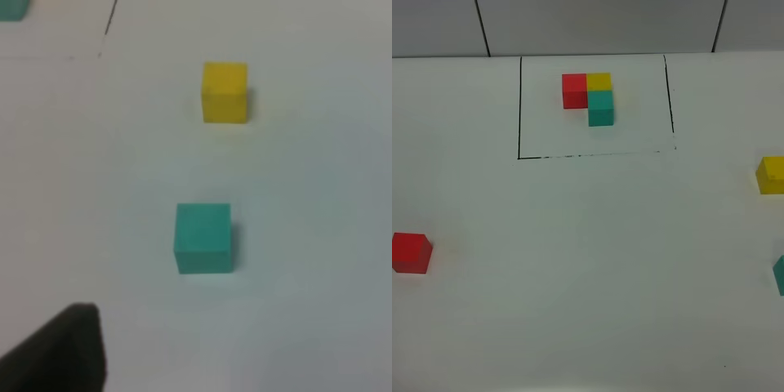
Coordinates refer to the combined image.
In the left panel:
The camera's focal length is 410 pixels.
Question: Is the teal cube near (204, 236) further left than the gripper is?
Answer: yes

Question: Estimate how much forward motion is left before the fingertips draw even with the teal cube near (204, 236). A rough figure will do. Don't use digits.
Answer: two hundred one millimetres

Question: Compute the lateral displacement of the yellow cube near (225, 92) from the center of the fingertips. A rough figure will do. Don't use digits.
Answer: left by twenty-five millimetres

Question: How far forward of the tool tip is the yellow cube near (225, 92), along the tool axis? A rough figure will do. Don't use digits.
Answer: three hundred twenty-seven millimetres

